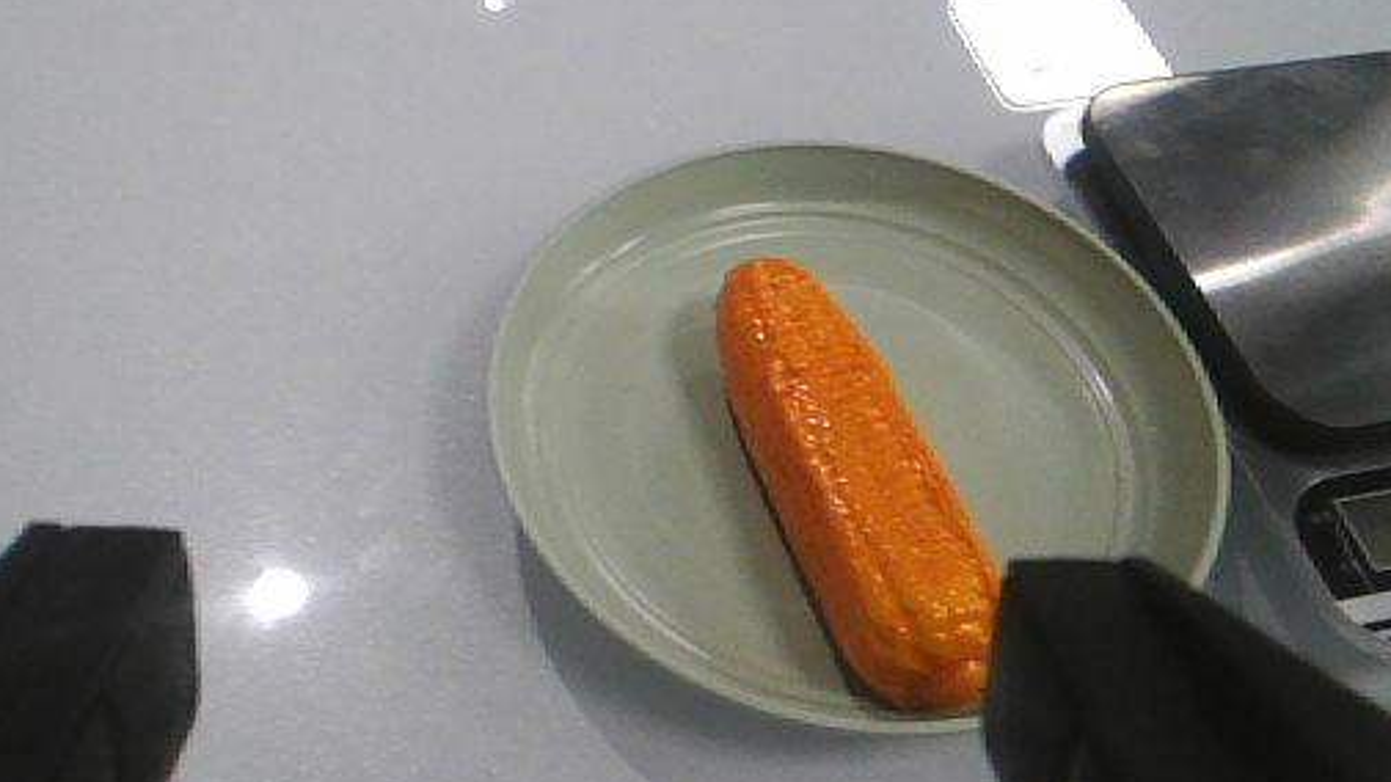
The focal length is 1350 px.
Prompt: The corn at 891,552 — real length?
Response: 13.4 cm or so.

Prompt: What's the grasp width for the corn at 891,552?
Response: I'd say 4.2 cm.

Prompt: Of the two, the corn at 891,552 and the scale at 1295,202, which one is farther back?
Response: The scale, it's more distant.

